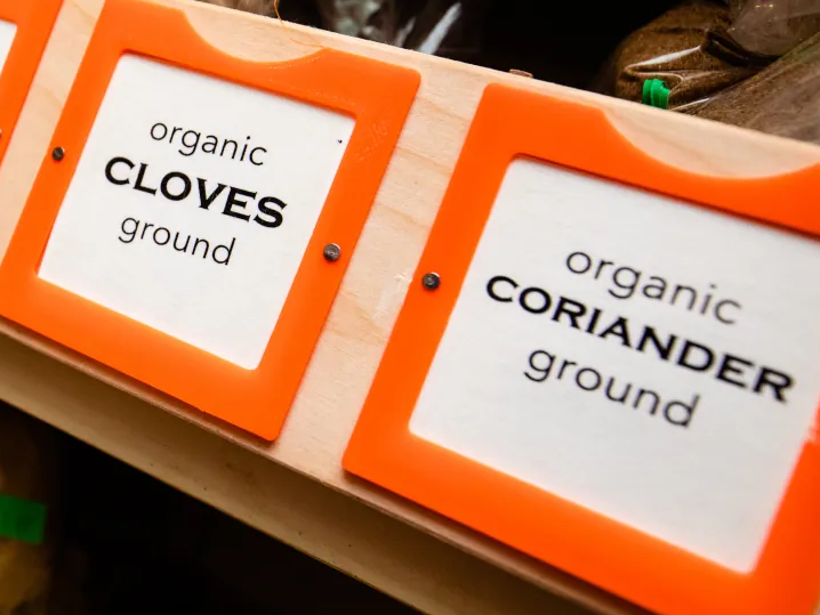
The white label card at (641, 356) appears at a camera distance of 276 millimetres.
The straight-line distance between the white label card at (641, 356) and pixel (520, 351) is 26 millimetres.
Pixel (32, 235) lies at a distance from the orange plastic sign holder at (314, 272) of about 82 millimetres.
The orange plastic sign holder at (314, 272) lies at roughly 305 millimetres from the camera.
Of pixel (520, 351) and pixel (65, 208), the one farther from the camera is pixel (65, 208).
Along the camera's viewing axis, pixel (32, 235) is 337 millimetres out.
